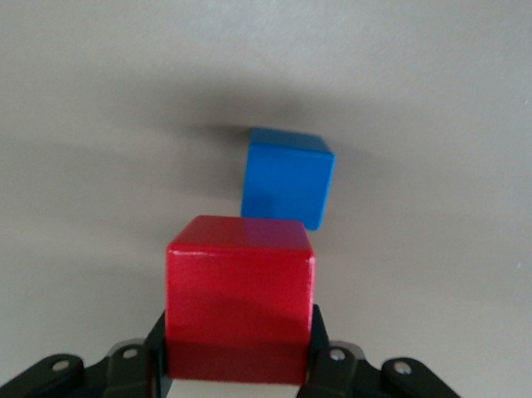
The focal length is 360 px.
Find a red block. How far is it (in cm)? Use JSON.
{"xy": [241, 274], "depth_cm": 12.1}
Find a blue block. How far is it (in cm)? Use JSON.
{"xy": [289, 166], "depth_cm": 20.0}
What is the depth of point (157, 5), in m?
0.21
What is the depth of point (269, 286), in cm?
12.1
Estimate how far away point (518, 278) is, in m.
0.29
